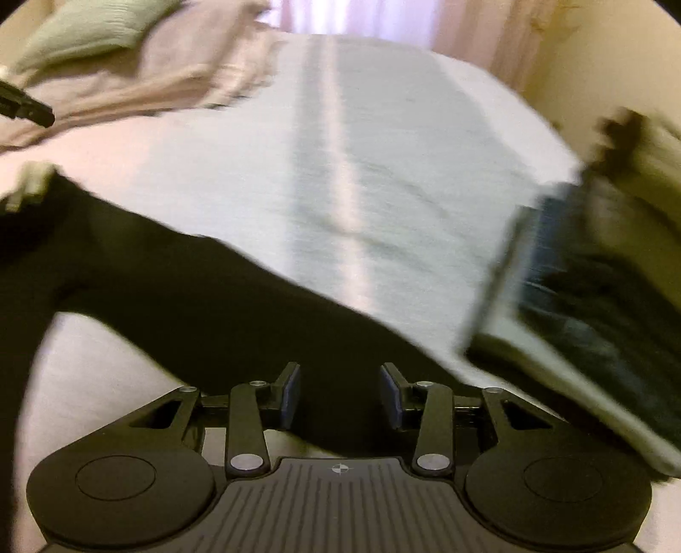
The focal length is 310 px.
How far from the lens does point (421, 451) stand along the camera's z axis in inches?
2.39

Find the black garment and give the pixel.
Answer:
(191,297)

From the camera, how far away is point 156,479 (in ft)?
0.154

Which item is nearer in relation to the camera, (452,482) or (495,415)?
(452,482)

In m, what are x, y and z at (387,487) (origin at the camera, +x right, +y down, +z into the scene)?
(0.011, 0.036, 0.051)

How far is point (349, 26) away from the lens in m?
1.086

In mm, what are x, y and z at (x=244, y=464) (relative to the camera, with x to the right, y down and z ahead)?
(-18, 35, 57)

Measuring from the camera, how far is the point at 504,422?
0.221 ft

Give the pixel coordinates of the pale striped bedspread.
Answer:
(383, 179)

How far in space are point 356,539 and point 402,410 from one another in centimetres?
5.9

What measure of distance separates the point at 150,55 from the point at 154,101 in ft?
0.388

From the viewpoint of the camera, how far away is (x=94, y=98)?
1.270 ft

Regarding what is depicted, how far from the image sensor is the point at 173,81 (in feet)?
1.363

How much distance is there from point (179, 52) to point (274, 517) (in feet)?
2.193

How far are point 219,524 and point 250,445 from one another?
25 mm

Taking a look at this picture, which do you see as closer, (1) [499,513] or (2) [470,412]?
(1) [499,513]

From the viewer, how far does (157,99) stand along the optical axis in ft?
1.412

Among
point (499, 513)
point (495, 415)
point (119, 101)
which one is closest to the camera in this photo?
point (499, 513)

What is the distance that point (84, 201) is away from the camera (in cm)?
30.1
